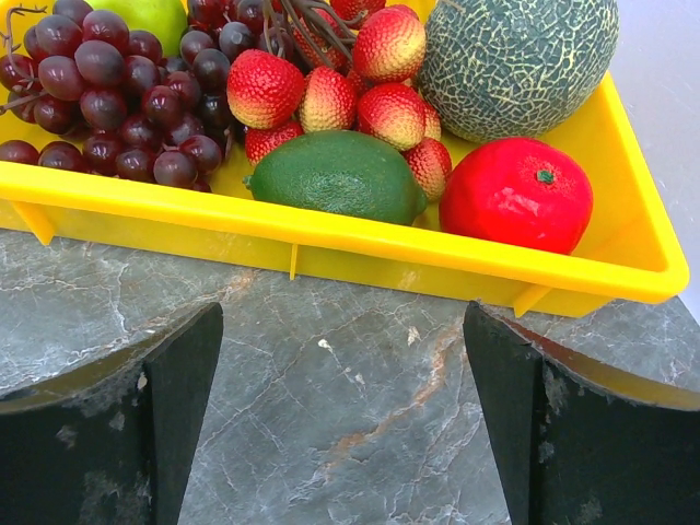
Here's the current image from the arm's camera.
The straight-line distance between the gripper tips and the melon is 17.5cm.
Compared with the fingertips, the yellow tray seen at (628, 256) sits off to the side by 15.1cm right.
In the photo, the red fruit seen at (518, 191) is found to the right of the gripper.
The green fruit seen at (343, 172) is located 7.9cm from the end effector's fingertips.
